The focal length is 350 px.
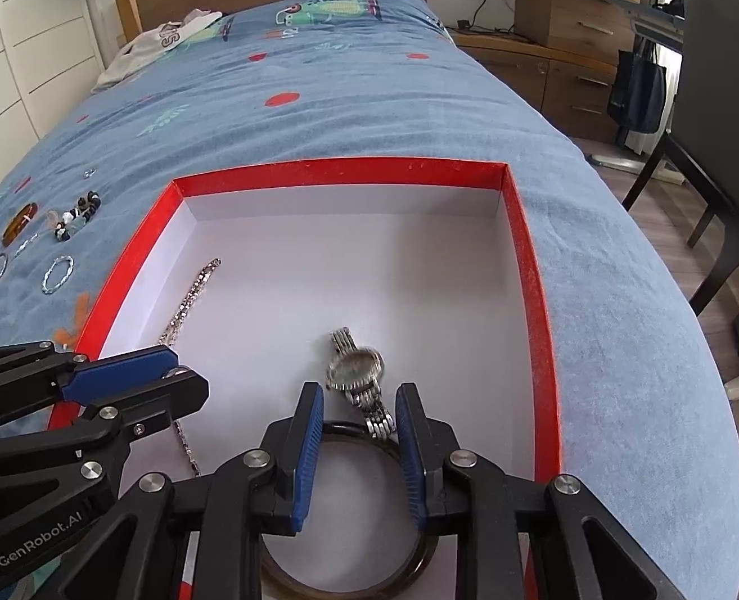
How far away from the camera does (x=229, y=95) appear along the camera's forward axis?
1.373 ft

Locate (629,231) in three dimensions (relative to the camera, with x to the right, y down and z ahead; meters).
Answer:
(0.193, -0.051, 0.200)

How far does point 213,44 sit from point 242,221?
1.207 metres

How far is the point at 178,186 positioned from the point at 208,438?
157 millimetres

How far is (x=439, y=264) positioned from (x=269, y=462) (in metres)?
0.129

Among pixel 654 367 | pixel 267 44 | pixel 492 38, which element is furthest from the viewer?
pixel 492 38

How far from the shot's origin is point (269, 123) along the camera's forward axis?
311 millimetres

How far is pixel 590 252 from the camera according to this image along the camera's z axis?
18.0 cm

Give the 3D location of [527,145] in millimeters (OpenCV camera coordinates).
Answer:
(143, -139, 267)

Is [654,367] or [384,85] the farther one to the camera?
[384,85]

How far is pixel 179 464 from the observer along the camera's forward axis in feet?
0.412

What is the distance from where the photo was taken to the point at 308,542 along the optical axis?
0.105 m

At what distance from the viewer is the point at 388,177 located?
17.7 cm

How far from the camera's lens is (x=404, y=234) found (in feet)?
0.617

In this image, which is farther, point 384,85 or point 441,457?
point 384,85

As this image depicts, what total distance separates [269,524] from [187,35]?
5.088 feet

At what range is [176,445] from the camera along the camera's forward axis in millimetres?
131

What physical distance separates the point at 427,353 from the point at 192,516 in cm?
11.2

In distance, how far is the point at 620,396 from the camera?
0.405ft

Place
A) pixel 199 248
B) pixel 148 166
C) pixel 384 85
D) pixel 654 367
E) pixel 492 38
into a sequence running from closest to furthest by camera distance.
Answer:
pixel 654 367, pixel 199 248, pixel 148 166, pixel 384 85, pixel 492 38

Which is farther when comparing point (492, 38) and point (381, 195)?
point (492, 38)

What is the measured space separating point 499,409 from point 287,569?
104 millimetres

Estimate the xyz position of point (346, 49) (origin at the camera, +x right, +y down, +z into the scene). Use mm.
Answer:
(-43, -510, 569)
